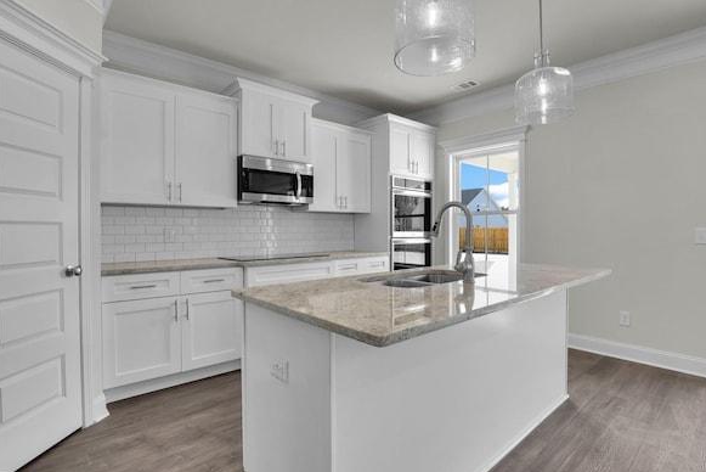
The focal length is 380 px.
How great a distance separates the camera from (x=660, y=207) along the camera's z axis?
3.17 meters

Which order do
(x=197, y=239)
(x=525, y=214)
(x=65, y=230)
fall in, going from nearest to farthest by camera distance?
(x=65, y=230) < (x=197, y=239) < (x=525, y=214)

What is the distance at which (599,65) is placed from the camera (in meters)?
3.43

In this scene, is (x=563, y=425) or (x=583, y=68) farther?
(x=583, y=68)

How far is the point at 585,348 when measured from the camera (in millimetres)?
3604

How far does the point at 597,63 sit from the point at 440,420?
351cm

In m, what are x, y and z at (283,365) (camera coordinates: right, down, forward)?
(-0.24, 0.45, 1.32)

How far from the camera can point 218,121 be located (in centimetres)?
320

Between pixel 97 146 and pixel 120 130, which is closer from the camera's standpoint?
pixel 97 146

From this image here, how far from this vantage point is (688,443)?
2.01 m

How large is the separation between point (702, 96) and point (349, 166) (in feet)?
9.98

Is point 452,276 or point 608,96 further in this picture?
point 608,96

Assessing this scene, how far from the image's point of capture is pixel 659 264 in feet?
10.5

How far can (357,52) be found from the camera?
3274mm

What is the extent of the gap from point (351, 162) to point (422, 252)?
4.56 feet

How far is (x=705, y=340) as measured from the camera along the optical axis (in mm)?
2976

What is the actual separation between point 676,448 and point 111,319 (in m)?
3.33

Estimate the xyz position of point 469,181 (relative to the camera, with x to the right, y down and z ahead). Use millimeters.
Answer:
(1397, -647, 4562)

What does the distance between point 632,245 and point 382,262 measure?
7.53 feet

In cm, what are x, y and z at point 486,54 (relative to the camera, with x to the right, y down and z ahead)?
(115, -157, 329)

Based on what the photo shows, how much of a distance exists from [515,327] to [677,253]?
6.95 ft

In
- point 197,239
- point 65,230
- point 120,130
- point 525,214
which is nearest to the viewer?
point 65,230

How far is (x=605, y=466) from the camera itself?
71.7 inches
